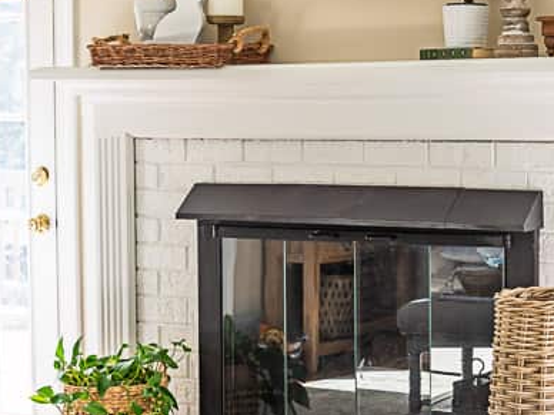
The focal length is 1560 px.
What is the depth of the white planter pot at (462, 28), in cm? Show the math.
Edges: (465, 2), (465, 48)
Real size: about 12.1 cm
Size in pixels = 48 - 2 = 46 px
Depth = focal length * real size / size in pixels = 1560 * 12.1 / 46 = 410.3 cm
